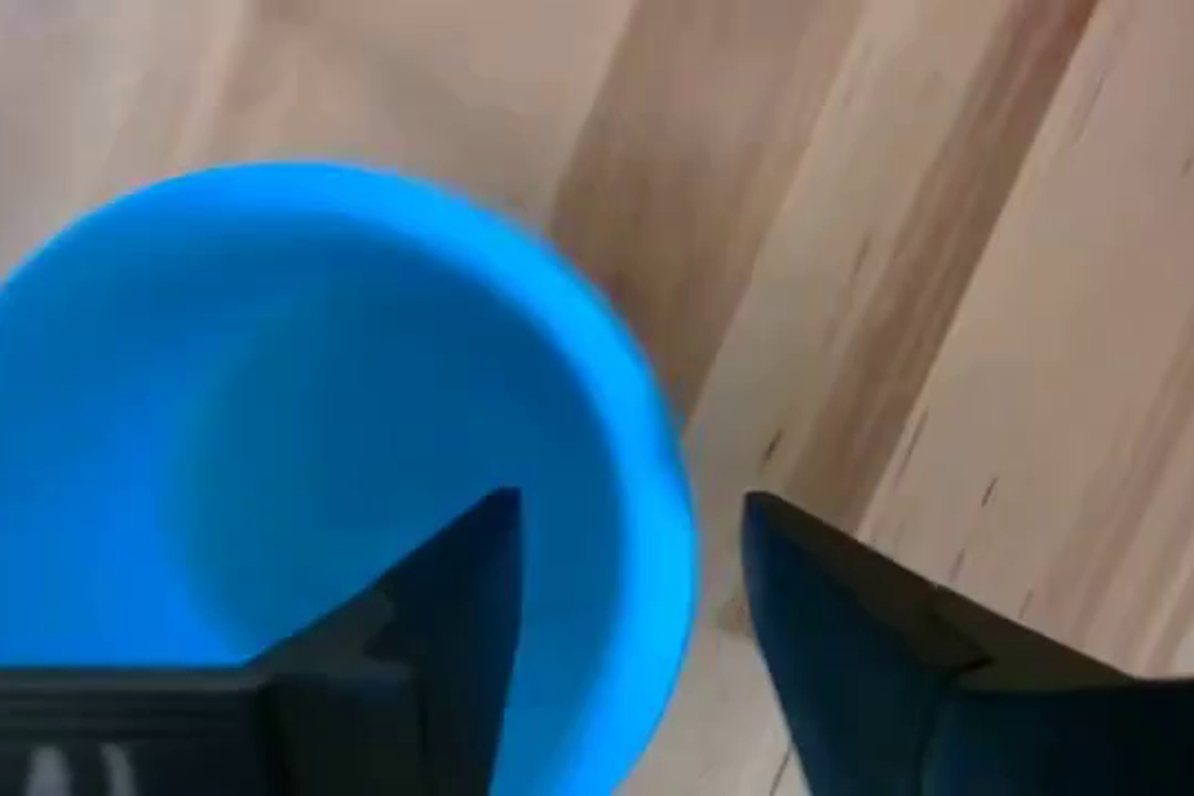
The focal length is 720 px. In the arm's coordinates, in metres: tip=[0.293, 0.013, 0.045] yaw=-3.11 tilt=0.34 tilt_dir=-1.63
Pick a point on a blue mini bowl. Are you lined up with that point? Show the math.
Blue mini bowl: pixel (266, 443)
Spot straight below the gripper: (646, 530)
Error right in the picture ~ -0.077 m
Error up in the picture ~ 0.011 m
Picture right, in the arm's axes = (cos(yaw), sin(yaw)) = (cos(-3.11), sin(-3.11)) = (-1.000, -0.032)
Picture up, in the arm's axes = (-sin(yaw), cos(yaw)) = (0.032, -1.000)
Move = error right * picture right + error up * picture up = -0.077 * (-1.000, -0.032) + 0.011 * (0.032, -1.000) = (0.077, -0.009) m
Target = tip + move = (0.293, 0.013) + (0.077, -0.009) = (0.370, 0.004) m
Length of the move = sqrt(0.077**2 + (-0.009)**2) = 0.078 m
Lined up (within 0.02 m)? 0.078 >= 0.02, so no
